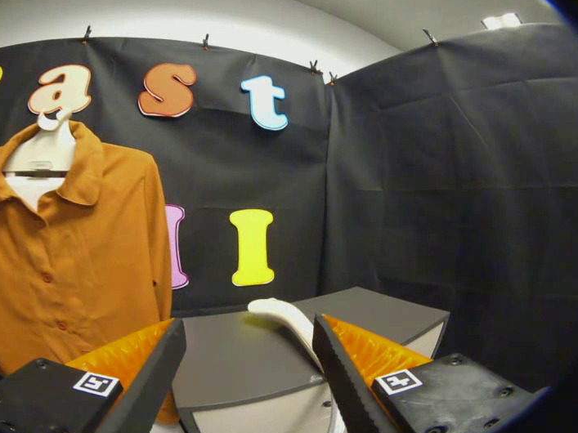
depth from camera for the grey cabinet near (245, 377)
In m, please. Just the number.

0.311

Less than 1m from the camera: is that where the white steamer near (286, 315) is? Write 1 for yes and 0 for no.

1

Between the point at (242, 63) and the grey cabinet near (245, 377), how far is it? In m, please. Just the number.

1.192

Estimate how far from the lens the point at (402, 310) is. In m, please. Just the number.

0.501

